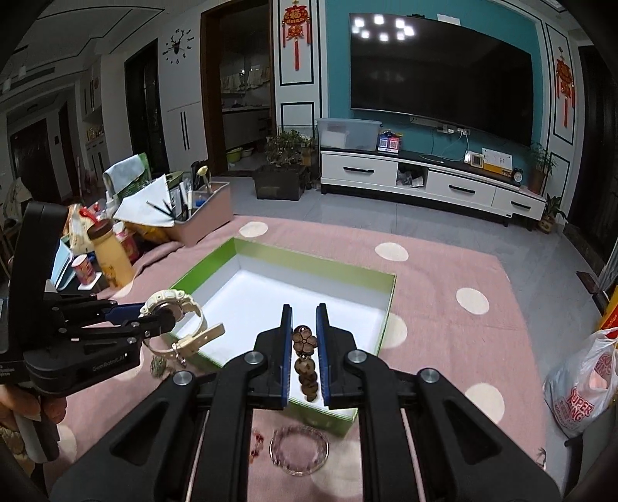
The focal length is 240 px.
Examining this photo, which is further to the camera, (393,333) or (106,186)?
(106,186)

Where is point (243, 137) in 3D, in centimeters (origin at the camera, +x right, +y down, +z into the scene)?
(-92.8, -168.7, 318.0)

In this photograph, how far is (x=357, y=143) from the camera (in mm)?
1626

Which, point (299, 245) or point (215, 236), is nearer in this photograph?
point (299, 245)

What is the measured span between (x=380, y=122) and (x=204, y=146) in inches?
77.64

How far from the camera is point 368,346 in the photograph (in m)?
0.29

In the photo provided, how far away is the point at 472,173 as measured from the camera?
139.8 centimetres

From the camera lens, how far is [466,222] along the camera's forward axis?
1544 mm

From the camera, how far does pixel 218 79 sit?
2120 mm

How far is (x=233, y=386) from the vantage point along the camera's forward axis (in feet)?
0.20

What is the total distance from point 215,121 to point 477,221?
2889mm

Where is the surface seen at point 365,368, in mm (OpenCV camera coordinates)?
(20, 40, 71)

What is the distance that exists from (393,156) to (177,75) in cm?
261.9

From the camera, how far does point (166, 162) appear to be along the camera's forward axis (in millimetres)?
2733

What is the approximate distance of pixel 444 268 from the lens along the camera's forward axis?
0.43m

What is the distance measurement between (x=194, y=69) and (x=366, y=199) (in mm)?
2392

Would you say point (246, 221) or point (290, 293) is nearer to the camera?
point (290, 293)
